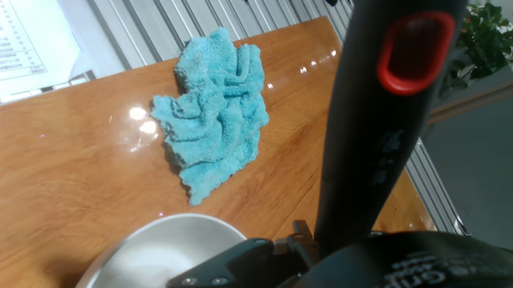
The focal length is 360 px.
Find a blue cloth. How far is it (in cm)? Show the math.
Position in the image: (212, 120)
Edges: (189, 44), (242, 167)
Size in the image = sqrt((242 - 189)^2 + (167 - 44)^2) = 134 px
True size ≈ 16.8 cm
Depth = focal length * true size / size in the image = 360 * 16.8 / 134 = 45.1 cm
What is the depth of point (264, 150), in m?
0.512
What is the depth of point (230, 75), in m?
0.473
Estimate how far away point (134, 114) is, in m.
0.385
